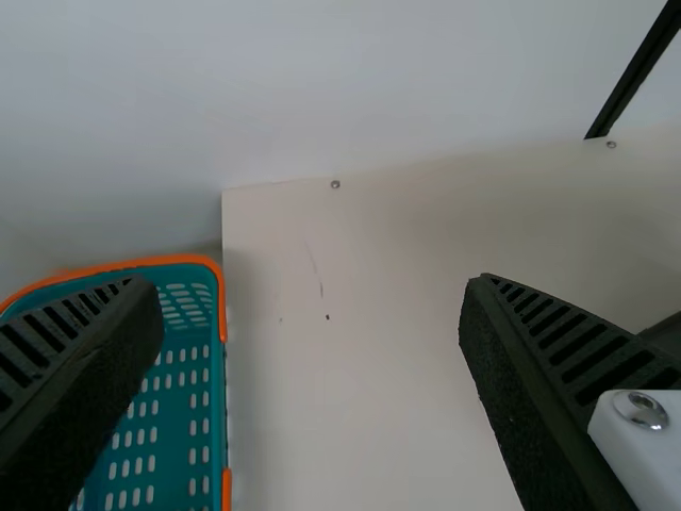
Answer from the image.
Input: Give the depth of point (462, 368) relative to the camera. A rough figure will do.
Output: Estimated at 47 cm.
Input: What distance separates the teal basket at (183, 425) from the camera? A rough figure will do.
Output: About 59 cm from the camera.
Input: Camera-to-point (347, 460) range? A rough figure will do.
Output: It's 43 cm away.
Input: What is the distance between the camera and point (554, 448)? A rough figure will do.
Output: That's 7 cm.
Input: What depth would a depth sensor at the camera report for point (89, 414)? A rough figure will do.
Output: 8 cm from the camera.
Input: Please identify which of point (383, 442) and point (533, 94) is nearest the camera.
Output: Point (383, 442), by the look of it.
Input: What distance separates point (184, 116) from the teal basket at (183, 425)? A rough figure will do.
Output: Roughly 42 cm.
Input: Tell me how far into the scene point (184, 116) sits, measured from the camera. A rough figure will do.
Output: Roughly 50 cm from the viewpoint.
